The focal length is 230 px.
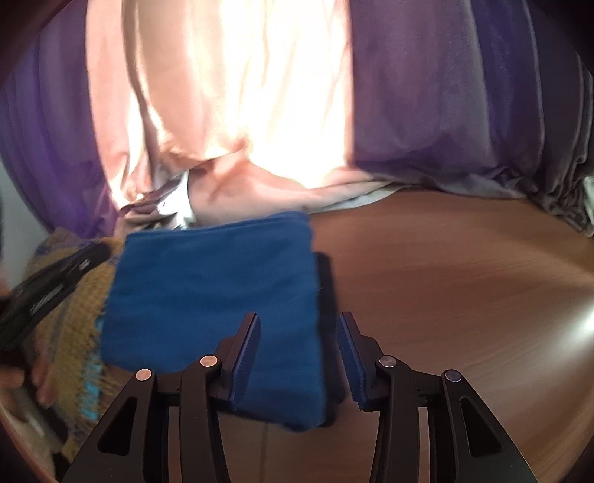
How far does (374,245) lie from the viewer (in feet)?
1.051

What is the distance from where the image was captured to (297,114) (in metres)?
0.312

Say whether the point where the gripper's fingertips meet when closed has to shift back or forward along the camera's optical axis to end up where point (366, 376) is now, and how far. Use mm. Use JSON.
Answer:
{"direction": "back", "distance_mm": 60}

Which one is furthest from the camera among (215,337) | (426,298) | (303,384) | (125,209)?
(125,209)

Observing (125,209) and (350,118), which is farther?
(125,209)

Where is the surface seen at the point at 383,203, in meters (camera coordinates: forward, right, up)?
(0.383, 0.158, 0.090)

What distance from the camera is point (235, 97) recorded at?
269 millimetres

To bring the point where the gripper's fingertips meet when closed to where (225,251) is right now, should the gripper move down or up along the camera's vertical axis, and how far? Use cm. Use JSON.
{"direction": "up", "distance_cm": 3.9}

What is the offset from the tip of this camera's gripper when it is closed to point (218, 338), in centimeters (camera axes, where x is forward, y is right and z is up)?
(3.1, -6.0, -2.8)

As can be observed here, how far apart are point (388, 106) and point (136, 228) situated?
55.4 centimetres

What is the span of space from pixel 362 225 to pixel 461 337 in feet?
0.733

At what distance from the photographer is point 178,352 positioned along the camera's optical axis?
0.497 ft

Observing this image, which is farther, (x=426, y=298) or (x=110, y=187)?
(x=110, y=187)

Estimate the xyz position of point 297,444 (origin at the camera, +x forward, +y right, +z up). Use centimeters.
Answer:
(16.2, 0.2, -18.1)

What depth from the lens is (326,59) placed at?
9.96 inches

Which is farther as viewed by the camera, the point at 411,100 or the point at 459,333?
the point at 411,100

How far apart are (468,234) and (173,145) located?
0.486 metres

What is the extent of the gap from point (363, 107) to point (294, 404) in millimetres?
389

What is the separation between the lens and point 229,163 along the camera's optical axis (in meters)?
0.393

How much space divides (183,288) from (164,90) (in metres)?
0.256

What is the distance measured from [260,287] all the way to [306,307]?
0.139 feet

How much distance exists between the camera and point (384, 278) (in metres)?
0.278

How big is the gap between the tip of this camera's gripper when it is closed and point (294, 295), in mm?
50

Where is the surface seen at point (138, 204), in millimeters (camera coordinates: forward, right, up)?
(424, -355, 111)

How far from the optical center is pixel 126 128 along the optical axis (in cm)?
28.4

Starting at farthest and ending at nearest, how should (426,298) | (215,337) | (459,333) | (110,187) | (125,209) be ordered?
1. (125,209)
2. (110,187)
3. (426,298)
4. (459,333)
5. (215,337)

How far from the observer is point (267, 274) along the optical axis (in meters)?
0.195
